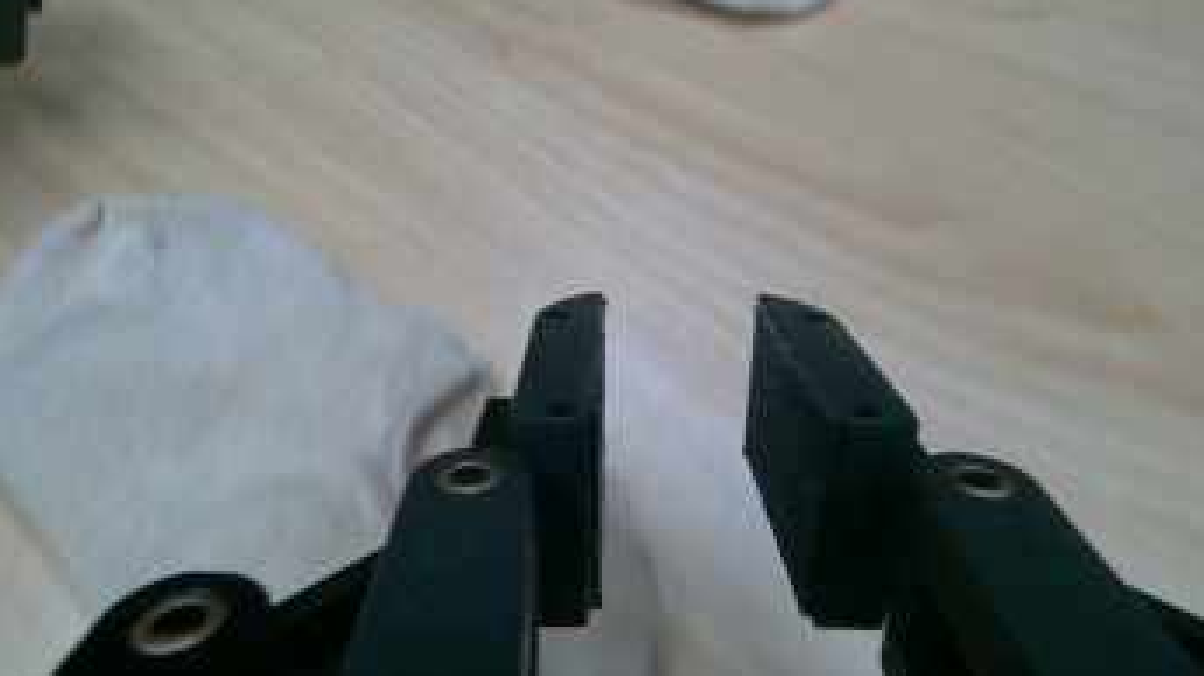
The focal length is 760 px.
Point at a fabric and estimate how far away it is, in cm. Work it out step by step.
Location: (201, 390)
Edges: (62, 566), (321, 253)
Size in the image = √((321 - 62)² + (566 - 253)²) = 406 px
Actual size ≈ 8.3 cm
Distance from the camera = focal length × actual size / size in the image = 760 × 8.3 / 406 = 15.5 cm
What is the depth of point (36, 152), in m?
0.211
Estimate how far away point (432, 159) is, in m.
0.205
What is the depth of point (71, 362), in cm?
17.1
